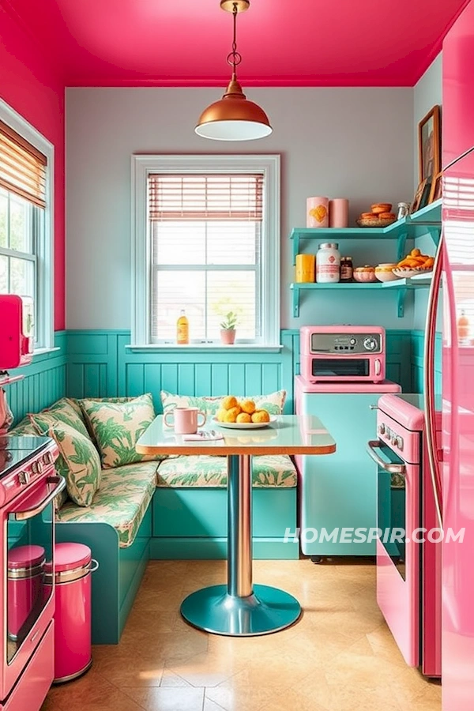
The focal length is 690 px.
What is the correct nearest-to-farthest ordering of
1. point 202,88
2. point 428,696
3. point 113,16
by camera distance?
point 428,696 → point 113,16 → point 202,88

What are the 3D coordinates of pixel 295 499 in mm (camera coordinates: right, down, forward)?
(320, 794, 3797)

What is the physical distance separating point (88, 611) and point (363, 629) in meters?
1.16

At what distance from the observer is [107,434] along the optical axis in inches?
156

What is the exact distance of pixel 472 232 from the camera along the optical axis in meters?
1.52

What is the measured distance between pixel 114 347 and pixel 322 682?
2516mm

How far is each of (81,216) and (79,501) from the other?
203cm

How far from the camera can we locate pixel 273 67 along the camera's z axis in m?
4.04

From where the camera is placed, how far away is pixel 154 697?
7.87ft

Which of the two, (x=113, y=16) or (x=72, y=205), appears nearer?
(x=113, y=16)

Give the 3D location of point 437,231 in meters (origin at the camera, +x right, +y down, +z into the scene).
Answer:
(1.07, -0.66, 3.69)

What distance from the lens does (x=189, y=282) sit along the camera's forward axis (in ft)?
14.6

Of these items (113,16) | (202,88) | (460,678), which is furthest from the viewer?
(202,88)

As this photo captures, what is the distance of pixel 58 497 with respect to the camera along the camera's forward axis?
2984mm

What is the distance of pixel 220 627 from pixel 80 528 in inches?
28.4

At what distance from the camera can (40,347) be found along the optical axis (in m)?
3.95

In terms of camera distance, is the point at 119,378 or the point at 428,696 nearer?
the point at 428,696

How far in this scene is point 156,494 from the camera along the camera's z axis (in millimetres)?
3785

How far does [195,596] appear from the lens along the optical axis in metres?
3.24

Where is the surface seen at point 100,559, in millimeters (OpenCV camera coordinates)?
(-558, 836, 2822)

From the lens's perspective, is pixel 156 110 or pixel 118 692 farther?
pixel 156 110

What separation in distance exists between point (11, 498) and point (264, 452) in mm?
1012

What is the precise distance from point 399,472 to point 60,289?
2573 millimetres
